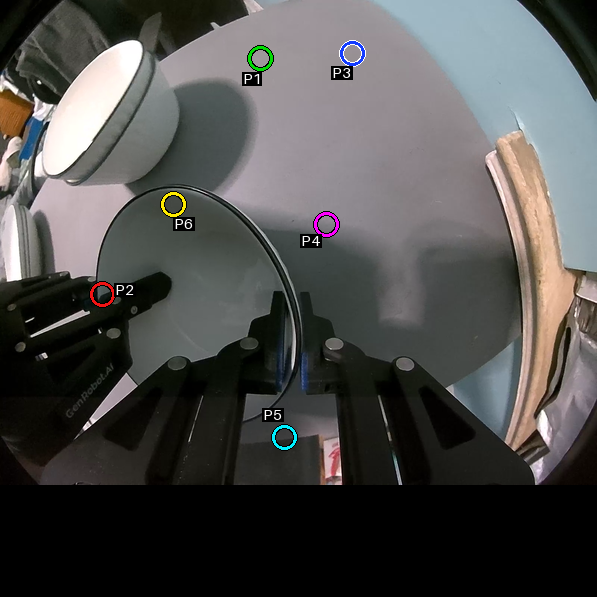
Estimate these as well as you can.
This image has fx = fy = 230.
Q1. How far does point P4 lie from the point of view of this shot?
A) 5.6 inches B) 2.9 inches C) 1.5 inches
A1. A) 5.6 inches

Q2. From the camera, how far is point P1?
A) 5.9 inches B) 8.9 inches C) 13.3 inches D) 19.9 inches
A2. A) 5.9 inches

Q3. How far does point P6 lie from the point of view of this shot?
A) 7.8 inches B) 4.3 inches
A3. B) 4.3 inches

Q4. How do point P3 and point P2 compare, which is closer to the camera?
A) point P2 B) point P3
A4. A) point P2

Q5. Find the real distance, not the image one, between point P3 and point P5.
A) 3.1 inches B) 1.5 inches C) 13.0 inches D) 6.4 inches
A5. C) 13.0 inches

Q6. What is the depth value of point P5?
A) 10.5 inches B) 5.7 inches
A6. B) 5.7 inches

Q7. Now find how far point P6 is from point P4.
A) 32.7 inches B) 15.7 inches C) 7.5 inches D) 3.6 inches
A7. D) 3.6 inches

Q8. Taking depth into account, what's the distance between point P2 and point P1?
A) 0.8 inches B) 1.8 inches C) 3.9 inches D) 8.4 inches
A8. D) 8.4 inches

